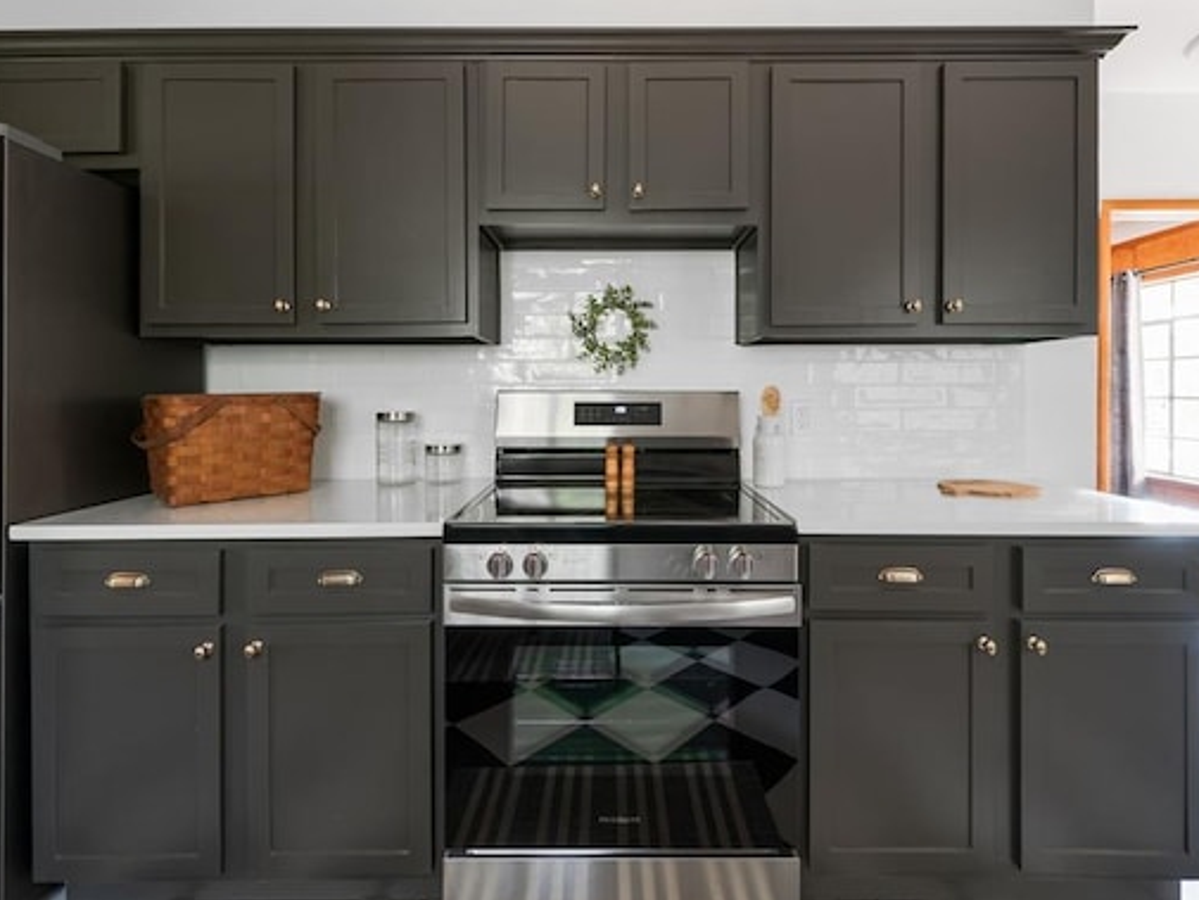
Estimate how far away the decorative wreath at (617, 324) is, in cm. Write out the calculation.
Edge pixels: (614, 284), (614, 375)
Physical size ≈ 31.3 cm
Apparent size = 375 − 284 = 91 px
Focal length ≈ 710 px
Distance from the camera = focal length × physical size ÷ apparent size = 710 × 31.3 ÷ 91 = 244.2 cm
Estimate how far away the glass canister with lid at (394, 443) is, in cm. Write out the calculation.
Edge pixels: (396, 409), (396, 485)
Physical size ≈ 24.7 cm
Apparent size = 485 − 409 = 76 px
Distance from the camera = focal length × physical size ÷ apparent size = 710 × 24.7 ÷ 76 = 230.8 cm
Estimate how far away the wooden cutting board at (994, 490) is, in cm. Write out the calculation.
Edge pixels: (937, 487), (1040, 490)
Physical size ≈ 31.5 cm
Apparent size = √((1040 − 937)² + (490 − 487)²) = 103 px
Distance from the camera = focal length × physical size ÷ apparent size = 710 × 31.5 ÷ 103 = 217.1 cm
